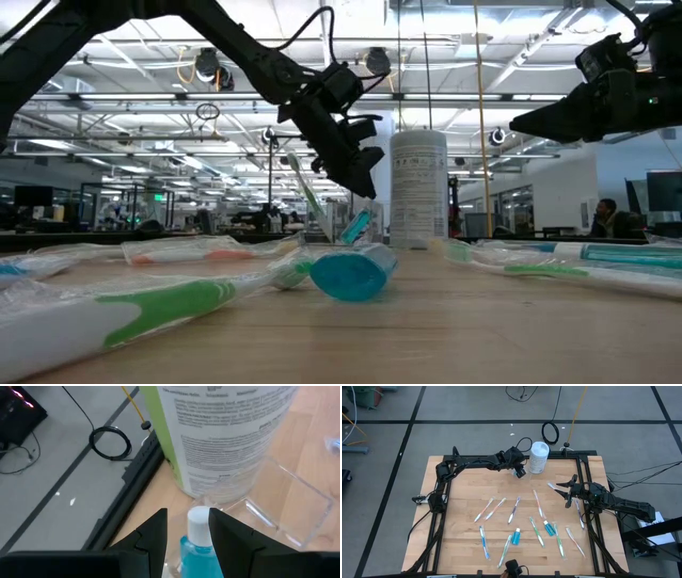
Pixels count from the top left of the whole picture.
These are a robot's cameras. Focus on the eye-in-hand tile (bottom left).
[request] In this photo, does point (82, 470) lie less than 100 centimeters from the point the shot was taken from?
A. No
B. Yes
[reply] A.
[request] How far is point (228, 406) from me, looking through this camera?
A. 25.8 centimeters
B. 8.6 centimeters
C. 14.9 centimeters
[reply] B.
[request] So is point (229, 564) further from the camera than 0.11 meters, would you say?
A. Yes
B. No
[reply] B.
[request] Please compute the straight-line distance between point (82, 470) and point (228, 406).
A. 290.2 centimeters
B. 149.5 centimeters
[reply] B.
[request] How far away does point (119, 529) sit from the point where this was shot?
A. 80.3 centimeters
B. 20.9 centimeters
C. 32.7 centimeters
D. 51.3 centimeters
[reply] B.
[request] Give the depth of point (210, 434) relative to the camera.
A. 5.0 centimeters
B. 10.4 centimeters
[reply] B.
